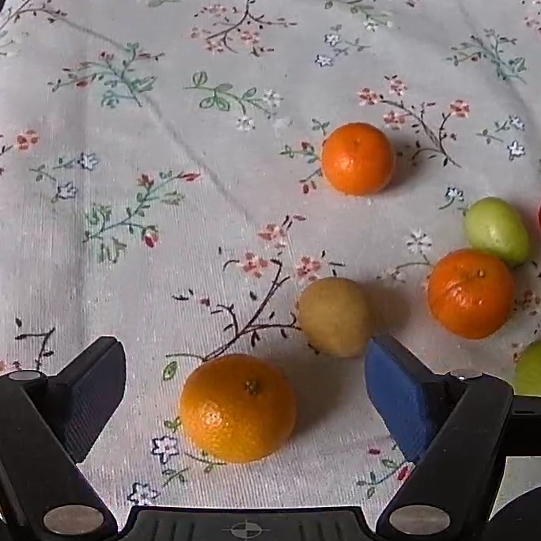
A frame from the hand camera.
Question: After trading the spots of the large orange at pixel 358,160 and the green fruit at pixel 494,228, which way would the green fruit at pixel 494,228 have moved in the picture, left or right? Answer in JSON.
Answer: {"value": "left"}

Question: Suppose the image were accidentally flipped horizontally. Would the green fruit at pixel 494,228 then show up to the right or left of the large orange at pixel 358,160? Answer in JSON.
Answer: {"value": "left"}

